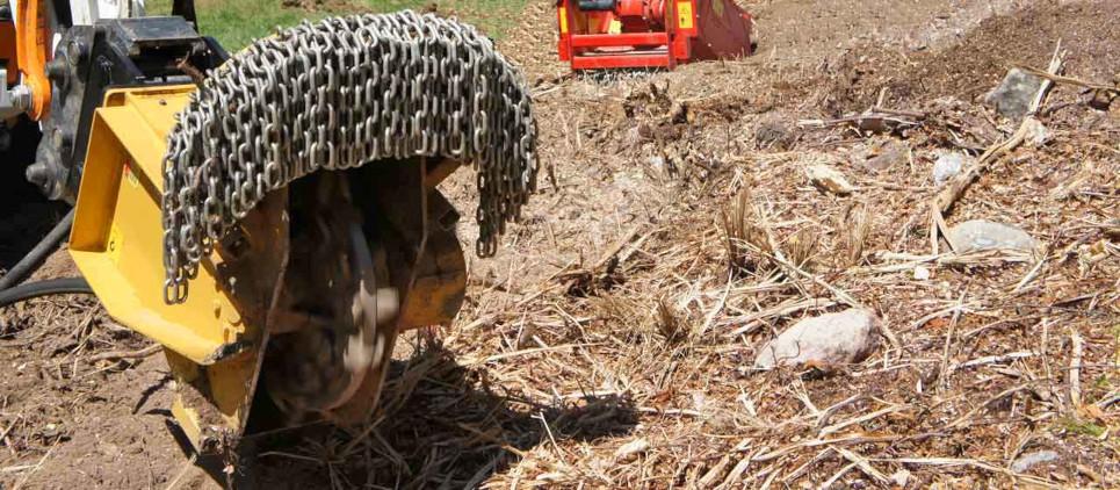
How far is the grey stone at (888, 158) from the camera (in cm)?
562.9
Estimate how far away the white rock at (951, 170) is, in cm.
541.0
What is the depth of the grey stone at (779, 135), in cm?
604.7
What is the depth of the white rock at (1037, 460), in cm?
350.2
